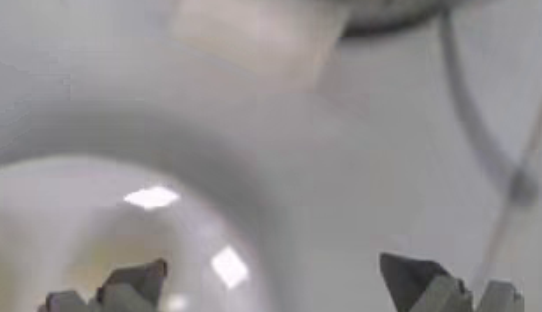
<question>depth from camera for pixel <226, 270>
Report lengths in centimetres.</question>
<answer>about 46.9 cm</answer>
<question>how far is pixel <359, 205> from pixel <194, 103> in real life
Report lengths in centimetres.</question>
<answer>about 16.9 cm</answer>
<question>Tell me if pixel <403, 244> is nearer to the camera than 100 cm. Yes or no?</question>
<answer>yes</answer>
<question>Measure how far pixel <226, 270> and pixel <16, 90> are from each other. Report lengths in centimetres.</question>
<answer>about 21.6 cm</answer>
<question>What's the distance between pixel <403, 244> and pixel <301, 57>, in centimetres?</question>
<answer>about 27.8 cm</answer>
